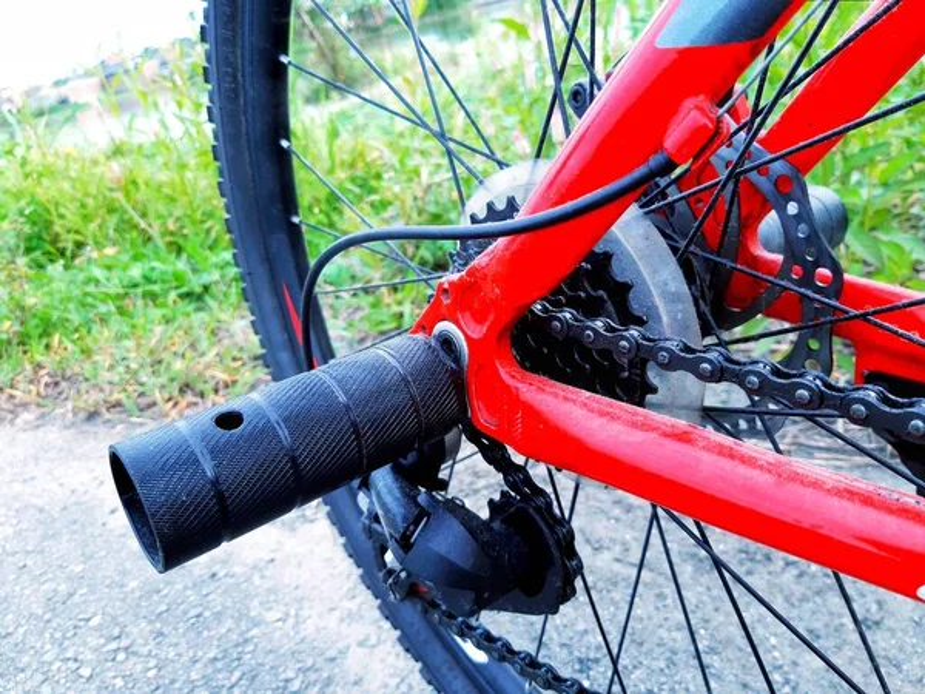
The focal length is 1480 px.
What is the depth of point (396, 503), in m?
0.618
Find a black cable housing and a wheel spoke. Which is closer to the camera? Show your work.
Black cable housing: pixel (480, 232), depth ≈ 54.4 cm
Wheel spoke: pixel (393, 111), depth ≈ 74.3 cm
Comparison: 54.4 < 74.3
Answer: black cable housing
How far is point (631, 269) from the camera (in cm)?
59.5
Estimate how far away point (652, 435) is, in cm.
53.7
